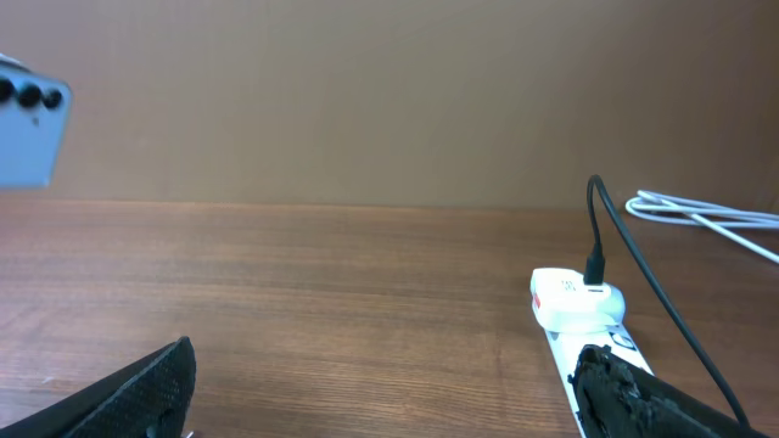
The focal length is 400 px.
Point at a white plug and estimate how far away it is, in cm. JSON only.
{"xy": [577, 308], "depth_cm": 32.7}
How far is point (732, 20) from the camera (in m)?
0.50
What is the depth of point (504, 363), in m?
0.34
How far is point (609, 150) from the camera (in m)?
0.59
